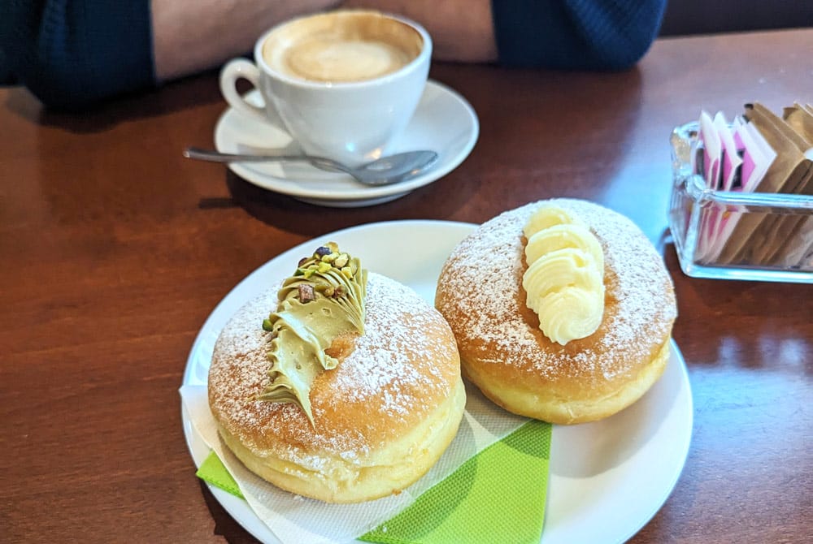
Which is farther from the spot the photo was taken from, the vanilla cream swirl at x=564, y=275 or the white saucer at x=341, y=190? The white saucer
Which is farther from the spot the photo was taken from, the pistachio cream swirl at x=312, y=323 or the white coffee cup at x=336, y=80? The white coffee cup
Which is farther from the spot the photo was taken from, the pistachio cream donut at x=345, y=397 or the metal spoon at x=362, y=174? The metal spoon
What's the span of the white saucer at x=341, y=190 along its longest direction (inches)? Approx. 5.7in
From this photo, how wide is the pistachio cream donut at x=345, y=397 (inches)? Approx. 3.9in
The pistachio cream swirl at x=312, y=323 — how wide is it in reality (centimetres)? Approx. 3.5cm
